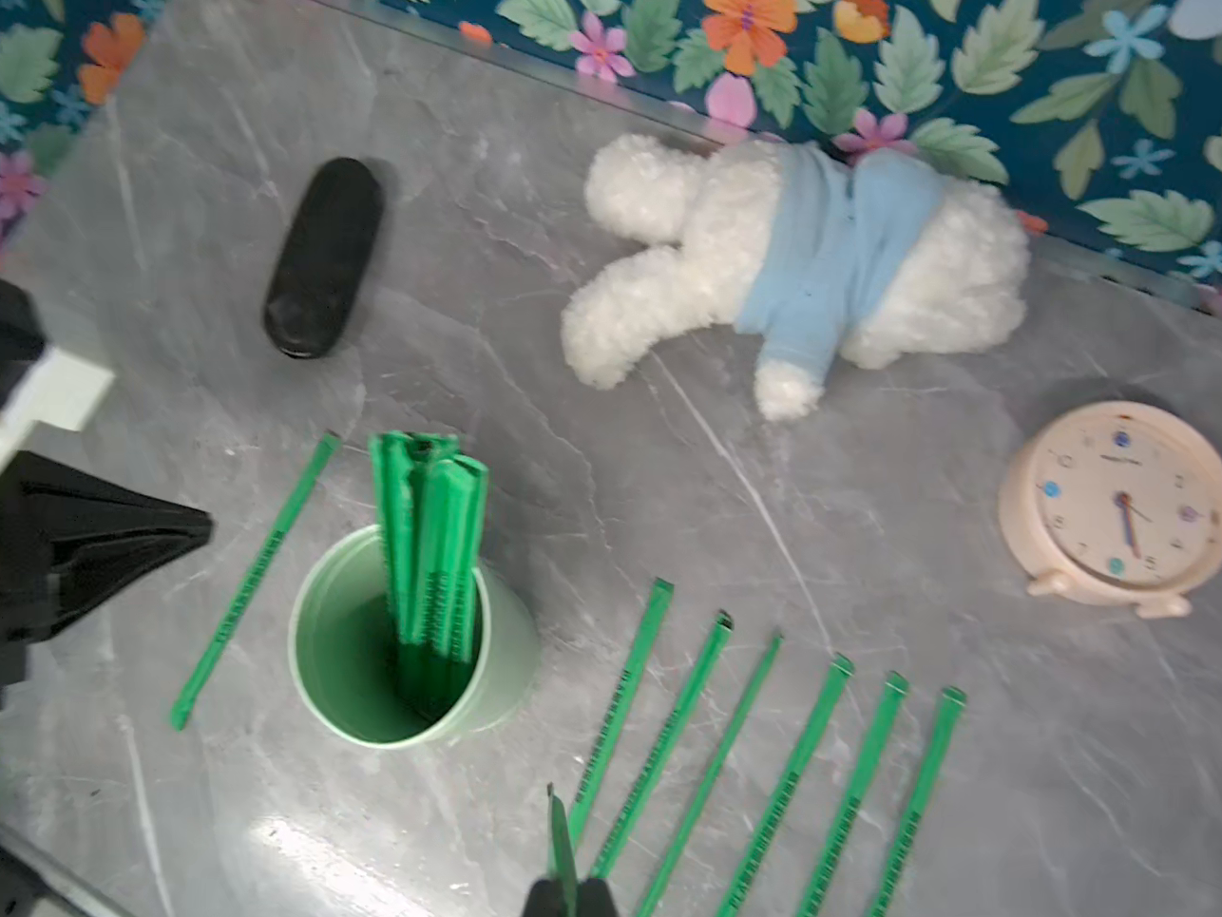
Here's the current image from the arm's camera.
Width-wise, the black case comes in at 7.1 centimeters.
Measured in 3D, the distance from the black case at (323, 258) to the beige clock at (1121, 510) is 59.1 centimeters.
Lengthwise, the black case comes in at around 16.8 centimeters.
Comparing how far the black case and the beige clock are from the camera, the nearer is the beige clock.
